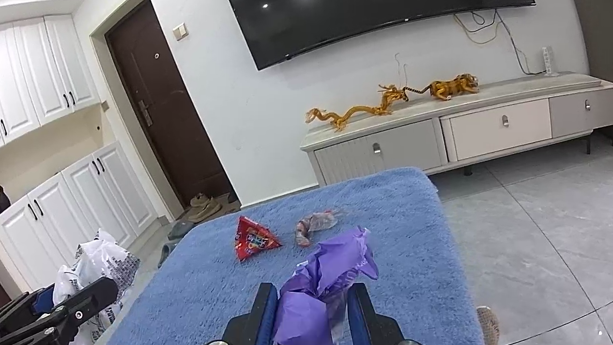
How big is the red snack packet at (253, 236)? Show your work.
Real size: about 6.6 cm
Opposite edges: (245, 216), (259, 251)
Apparent size = sqrt((259 - 245)^2 + (251 - 216)^2) = 38 px
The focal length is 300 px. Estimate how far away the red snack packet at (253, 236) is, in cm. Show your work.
Depth = focal length * real size / apparent size = 300 * 6.6 / 38 = 52.1 cm
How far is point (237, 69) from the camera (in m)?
1.448
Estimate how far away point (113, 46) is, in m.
1.953
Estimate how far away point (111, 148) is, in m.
2.114
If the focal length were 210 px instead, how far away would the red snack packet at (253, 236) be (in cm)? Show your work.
Depth = focal length * real size / apparent size = 210 * 6.6 / 38 = 36.5 cm
